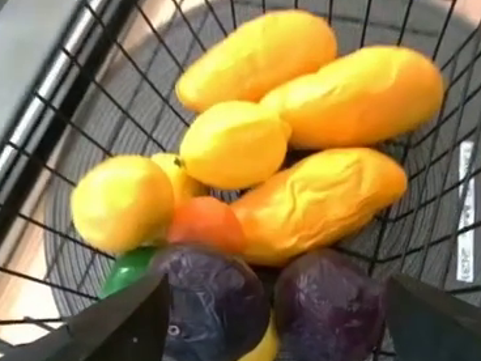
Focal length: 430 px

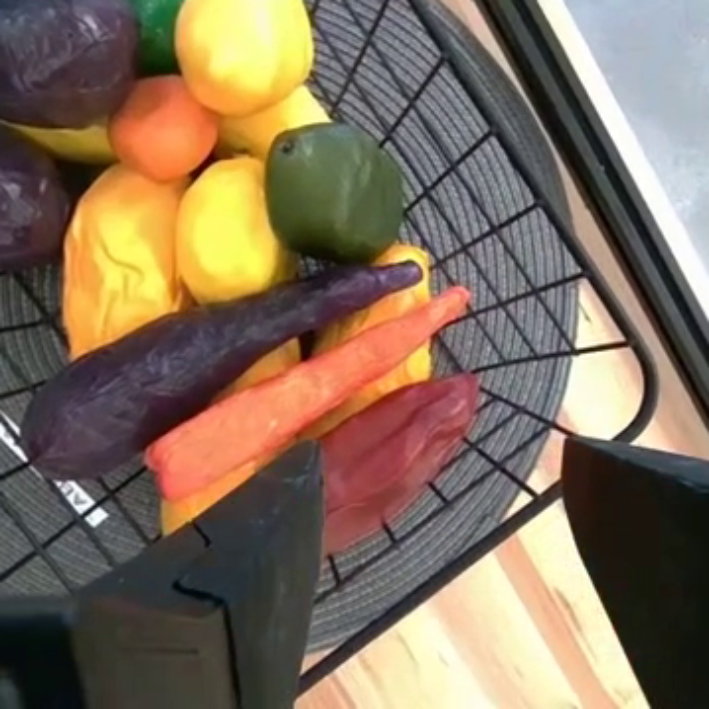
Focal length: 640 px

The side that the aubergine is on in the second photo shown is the left.
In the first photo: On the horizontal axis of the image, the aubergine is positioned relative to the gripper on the right.
